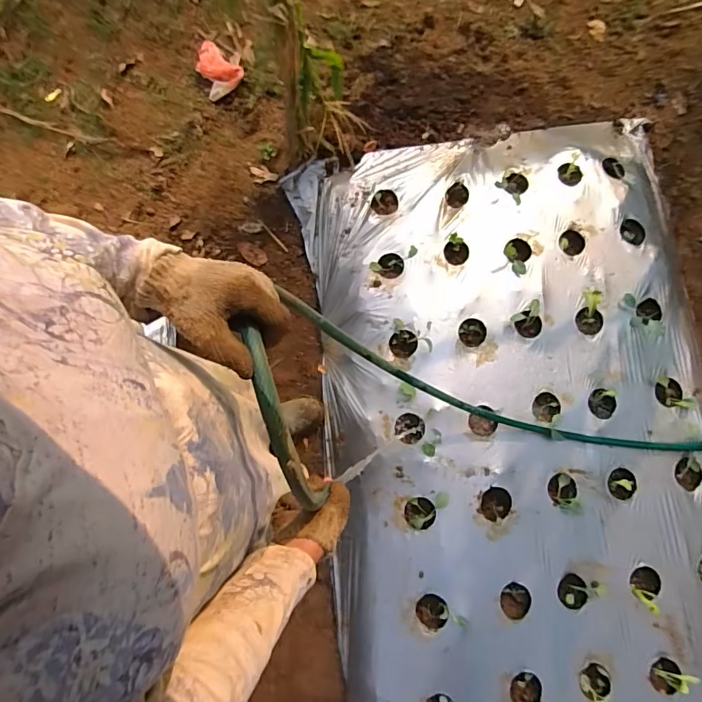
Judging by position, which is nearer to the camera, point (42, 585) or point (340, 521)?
point (42, 585)

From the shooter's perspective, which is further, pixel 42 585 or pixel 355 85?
pixel 355 85

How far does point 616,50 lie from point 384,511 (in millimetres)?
1673

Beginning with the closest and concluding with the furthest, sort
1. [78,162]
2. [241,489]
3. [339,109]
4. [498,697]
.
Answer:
1. [241,489]
2. [498,697]
3. [339,109]
4. [78,162]

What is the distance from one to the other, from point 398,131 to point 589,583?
128.8 cm

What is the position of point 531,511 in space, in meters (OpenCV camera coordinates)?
(0.425, 0.378, 1.080)

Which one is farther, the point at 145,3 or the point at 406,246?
the point at 145,3

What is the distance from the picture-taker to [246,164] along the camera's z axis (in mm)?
1420

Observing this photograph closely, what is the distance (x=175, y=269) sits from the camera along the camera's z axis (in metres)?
0.404

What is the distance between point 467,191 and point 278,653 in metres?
1.341

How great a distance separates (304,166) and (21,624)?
1323 mm

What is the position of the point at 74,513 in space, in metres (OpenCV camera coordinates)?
(-0.120, 0.070, 0.199)

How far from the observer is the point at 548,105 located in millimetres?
1418

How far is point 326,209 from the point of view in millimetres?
1304

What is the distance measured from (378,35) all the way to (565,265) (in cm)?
96.5

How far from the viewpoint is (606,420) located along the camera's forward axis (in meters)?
1.137

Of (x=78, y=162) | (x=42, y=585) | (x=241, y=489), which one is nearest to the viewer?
(x=42, y=585)

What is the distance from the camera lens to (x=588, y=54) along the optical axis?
4.999 ft

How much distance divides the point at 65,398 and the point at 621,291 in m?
1.309

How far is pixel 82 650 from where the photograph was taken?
186 mm

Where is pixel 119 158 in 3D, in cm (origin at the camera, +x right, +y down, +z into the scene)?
(-72.5, -60.2, 143.6)

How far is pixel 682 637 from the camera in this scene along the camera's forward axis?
1.046 meters

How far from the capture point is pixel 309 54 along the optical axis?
1124 mm
